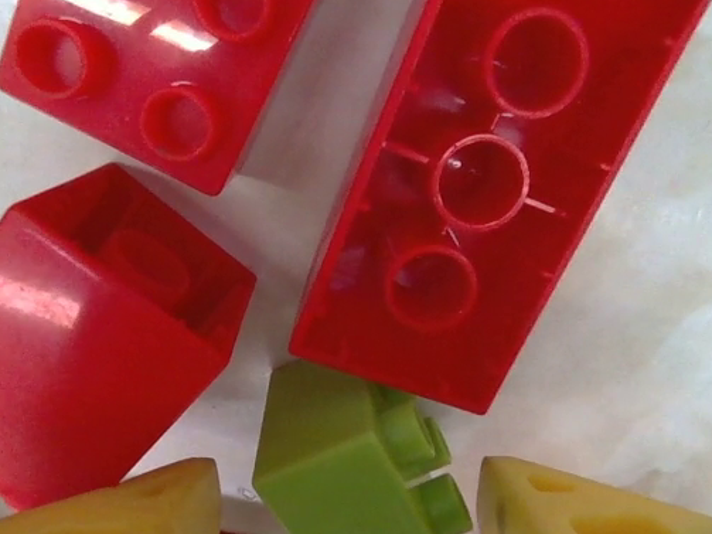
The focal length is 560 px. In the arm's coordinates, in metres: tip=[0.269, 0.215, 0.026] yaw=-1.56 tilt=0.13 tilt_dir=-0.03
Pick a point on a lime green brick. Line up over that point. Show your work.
Lime green brick: at (347, 451)
Spot straight below the gripper: (349, 484)
Gap right in the picture ≈ -0.001 m
Gap up in the picture ≈ 0.014 m
Picture right, in the arm's axes = (cos(yaw), sin(yaw)) = (cos(-1.56), sin(-1.56)) = (0.011, -1.000)
Picture up, in the arm's axes = (-sin(yaw), cos(yaw)) = (1.000, 0.011)
Move = gap right · picture right + gap up · picture up = -0.001 · (0.011, -1.000) + 0.014 · (1.000, 0.011) = (0.014, 0.001) m
Goal = tip + move = (0.269, 0.215) + (0.014, 0.001) = (0.283, 0.216) m
Distance to move = √(0.014² + 0.001²) = 0.014 m
Lined up before the move (within 0.02 m)? 0.014 < 0.02, so yes
